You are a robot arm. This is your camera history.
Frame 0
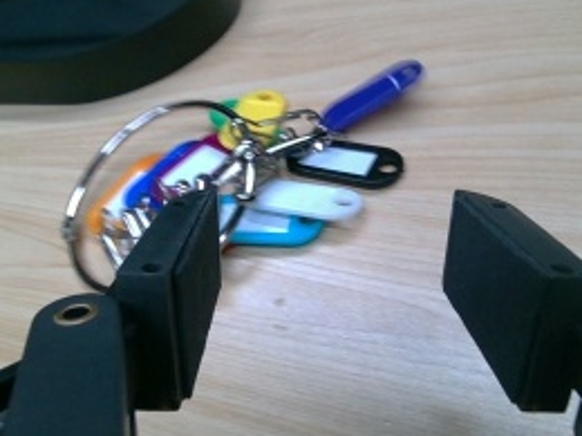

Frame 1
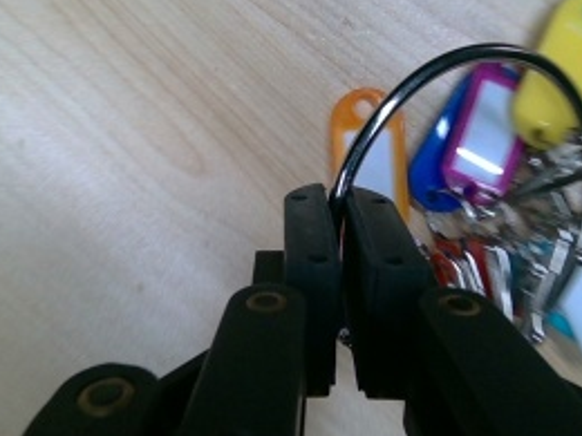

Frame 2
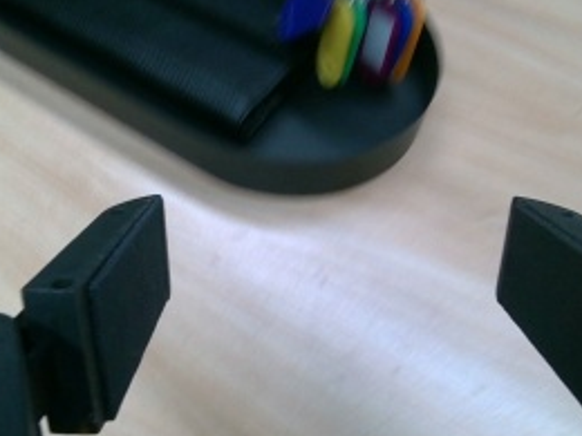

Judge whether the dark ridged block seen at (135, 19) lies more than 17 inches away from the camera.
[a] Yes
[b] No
[b] No
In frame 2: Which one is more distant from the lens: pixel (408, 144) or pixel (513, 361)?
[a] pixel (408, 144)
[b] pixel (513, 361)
[a] pixel (408, 144)
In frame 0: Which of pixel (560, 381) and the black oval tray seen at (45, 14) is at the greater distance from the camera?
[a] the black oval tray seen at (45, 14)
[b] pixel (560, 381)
[a] the black oval tray seen at (45, 14)
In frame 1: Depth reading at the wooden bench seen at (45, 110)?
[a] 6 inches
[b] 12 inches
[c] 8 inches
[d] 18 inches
[a] 6 inches
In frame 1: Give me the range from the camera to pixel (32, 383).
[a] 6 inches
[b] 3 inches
[a] 6 inches
